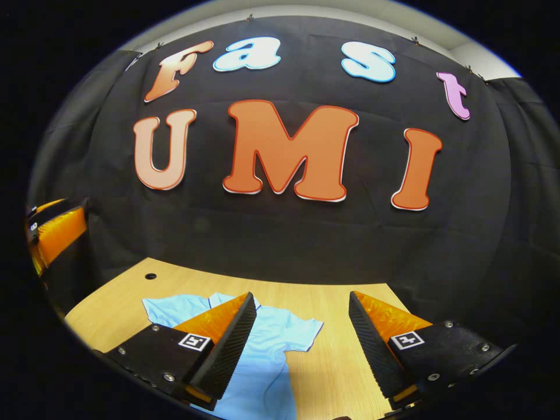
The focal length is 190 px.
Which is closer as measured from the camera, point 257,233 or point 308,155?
point 308,155

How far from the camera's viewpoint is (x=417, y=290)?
51.9 centimetres

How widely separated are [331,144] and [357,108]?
0.162m

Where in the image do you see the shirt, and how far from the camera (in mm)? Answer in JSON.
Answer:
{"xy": [268, 349], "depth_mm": 309}

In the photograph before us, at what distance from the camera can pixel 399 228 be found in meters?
0.517

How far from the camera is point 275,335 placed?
0.373 meters

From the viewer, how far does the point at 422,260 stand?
1.700 ft

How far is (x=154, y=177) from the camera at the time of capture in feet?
1.829

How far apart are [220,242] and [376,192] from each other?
53.8 cm

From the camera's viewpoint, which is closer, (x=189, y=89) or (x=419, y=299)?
(x=189, y=89)

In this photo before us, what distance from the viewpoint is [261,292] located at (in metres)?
0.584

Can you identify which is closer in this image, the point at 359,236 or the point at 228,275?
the point at 359,236

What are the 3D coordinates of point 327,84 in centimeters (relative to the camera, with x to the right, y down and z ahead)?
(12.8, -42.8, 42.9)

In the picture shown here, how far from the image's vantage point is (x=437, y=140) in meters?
0.416

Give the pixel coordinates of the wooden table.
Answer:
(117,303)

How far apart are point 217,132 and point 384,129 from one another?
0.496 m

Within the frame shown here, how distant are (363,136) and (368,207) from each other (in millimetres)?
240

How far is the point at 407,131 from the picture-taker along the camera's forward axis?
0.433m

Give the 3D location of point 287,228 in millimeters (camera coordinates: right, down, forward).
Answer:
(23, 63, 564)
